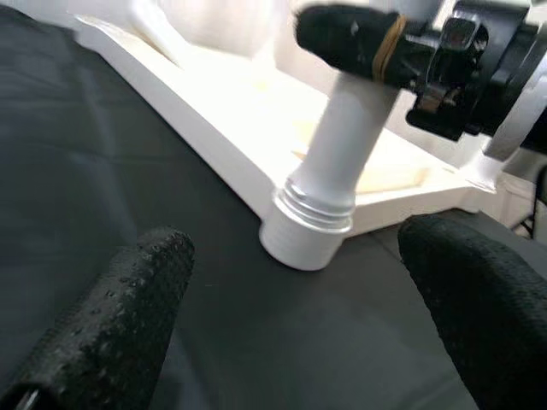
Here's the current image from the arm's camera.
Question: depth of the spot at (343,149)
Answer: 19.0 cm

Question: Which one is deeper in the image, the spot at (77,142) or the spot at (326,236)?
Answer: The spot at (77,142)

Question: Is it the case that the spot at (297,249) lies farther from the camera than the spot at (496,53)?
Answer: Yep

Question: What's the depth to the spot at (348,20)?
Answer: 15.9 cm

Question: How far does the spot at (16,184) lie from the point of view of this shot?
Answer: 18.4 cm

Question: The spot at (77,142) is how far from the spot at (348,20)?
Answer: 20.1 cm

